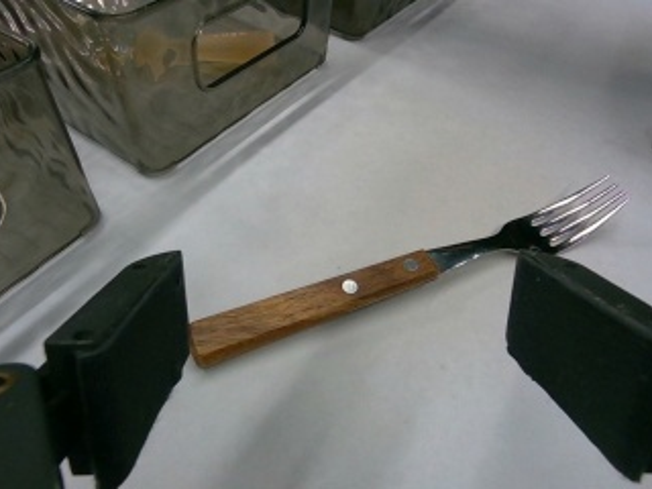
sensor-to-point (481, 88) distance - 28.9 cm
point (176, 241) depth (from camera) - 18.8 cm
3D dist point (159, 339) to point (176, 241) - 11.3 cm
point (636, 449) camera range - 7.0 cm
point (518, 445) camera depth - 14.9 cm
3D distance between point (66, 359) and point (636, 449) - 8.7 cm
3D distance between point (398, 188) and point (518, 445) - 12.3 cm
deeper of point (159, 339) and point (398, 188) - Point (398, 188)
